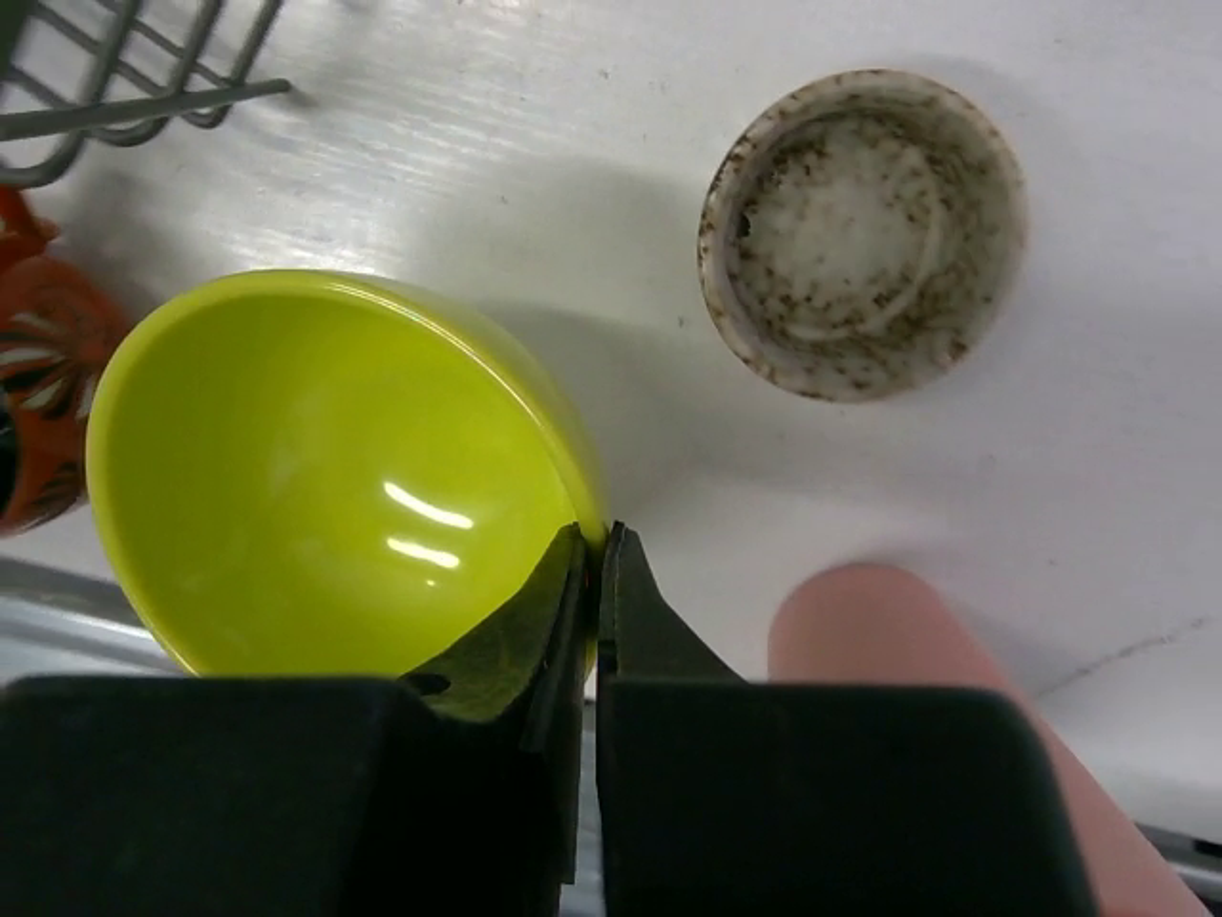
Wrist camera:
* **the lime-green bowl depth (cm):** 18.5
* **the lime-green bowl at pixel (325, 478) / the grey-beige cup at pixel (863, 230) distance (cm):** 15.2
* **the grey-beige cup est. width (cm):** 7.0
* **camera range to the grey-beige cup (cm):** 19.6
